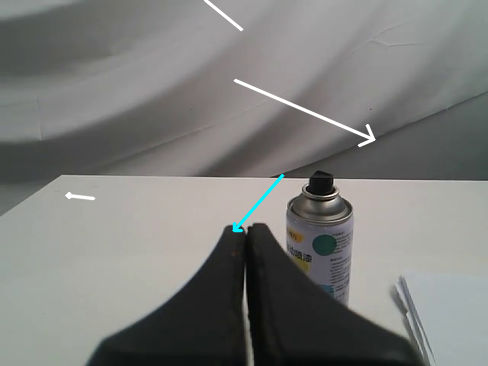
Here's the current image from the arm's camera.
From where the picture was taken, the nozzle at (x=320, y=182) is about 31 cm away.
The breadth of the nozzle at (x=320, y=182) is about 2 cm.
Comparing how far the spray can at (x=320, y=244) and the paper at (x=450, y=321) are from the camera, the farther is the paper.
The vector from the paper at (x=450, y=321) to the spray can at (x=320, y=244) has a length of 19 cm.
